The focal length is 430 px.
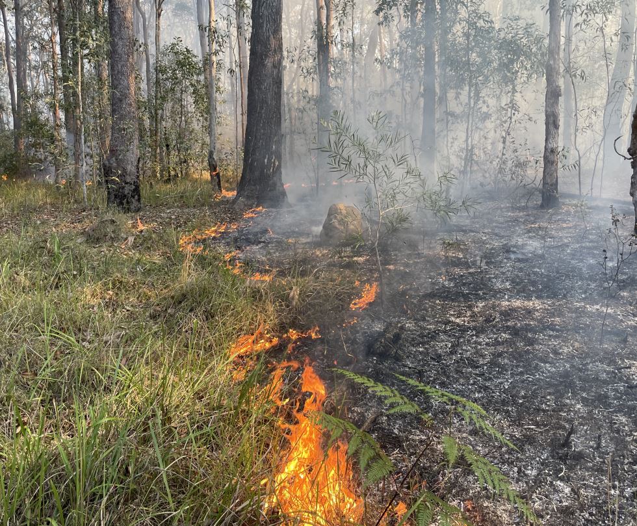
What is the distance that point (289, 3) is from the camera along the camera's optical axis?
133 ft

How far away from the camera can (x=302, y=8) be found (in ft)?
107

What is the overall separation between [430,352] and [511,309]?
121 cm

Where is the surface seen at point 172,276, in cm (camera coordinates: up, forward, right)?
(-14, 441, -149)

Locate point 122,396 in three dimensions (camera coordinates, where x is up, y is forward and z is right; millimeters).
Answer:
(-722, 2322, -1057)

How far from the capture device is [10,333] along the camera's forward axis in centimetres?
275

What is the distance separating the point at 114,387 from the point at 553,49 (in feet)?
30.7

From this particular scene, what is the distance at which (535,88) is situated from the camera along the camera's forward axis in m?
32.0

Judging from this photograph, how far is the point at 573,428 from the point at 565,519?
0.71 meters

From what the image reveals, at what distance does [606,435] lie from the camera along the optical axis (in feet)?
8.36

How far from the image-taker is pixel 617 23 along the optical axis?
2847cm

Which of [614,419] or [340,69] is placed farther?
[340,69]

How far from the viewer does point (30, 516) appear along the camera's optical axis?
157cm

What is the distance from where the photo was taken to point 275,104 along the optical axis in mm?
8648

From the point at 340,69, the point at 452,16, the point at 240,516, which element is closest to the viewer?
the point at 240,516

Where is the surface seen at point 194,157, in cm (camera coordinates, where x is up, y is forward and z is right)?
(299, 1221, -351)

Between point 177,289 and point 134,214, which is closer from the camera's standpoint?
point 177,289

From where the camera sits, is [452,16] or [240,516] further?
[452,16]

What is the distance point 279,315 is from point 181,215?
14.3 ft

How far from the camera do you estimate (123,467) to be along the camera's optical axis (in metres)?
1.95

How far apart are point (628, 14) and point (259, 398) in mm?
15641

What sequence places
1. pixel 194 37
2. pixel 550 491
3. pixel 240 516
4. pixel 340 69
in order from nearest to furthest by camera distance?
pixel 240 516 < pixel 550 491 < pixel 340 69 < pixel 194 37

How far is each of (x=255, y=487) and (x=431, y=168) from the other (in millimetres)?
11197
